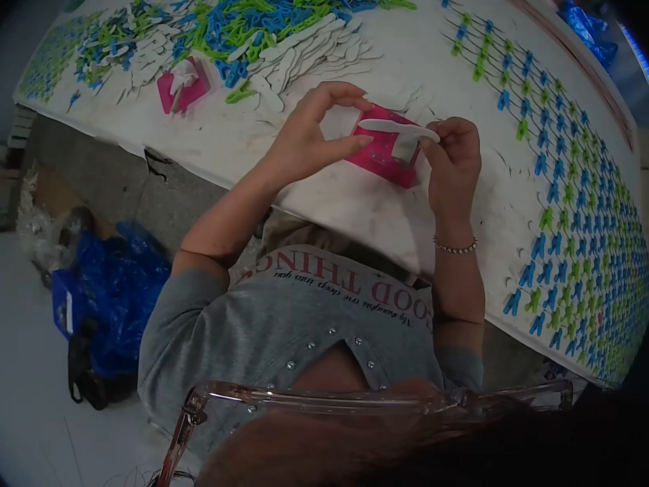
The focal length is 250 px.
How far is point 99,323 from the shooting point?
94.9cm

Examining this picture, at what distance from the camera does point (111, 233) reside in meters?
1.10

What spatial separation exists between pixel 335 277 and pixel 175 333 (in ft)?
0.56

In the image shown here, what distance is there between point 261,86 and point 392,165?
0.838 feet

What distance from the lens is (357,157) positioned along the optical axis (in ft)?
1.15

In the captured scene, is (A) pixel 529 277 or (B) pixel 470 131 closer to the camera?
(B) pixel 470 131

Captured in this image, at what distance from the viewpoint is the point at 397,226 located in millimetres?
379

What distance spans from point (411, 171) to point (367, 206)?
0.09m

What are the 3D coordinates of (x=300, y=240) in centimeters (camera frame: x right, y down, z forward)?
(-4.3, -0.6, 46.0)

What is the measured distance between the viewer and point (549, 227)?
344mm

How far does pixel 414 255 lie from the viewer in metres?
0.38

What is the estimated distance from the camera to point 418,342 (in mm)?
250

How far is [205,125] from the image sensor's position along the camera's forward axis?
37.1 cm

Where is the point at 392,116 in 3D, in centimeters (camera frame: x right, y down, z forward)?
(10.4, -19.0, 33.1)

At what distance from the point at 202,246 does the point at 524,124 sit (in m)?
0.62

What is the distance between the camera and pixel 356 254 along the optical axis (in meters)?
0.47

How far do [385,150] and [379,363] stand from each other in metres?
0.28

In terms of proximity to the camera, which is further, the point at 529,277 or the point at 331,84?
the point at 529,277

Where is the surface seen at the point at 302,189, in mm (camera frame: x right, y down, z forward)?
(-33, -84, 381)

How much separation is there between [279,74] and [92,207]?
1750mm
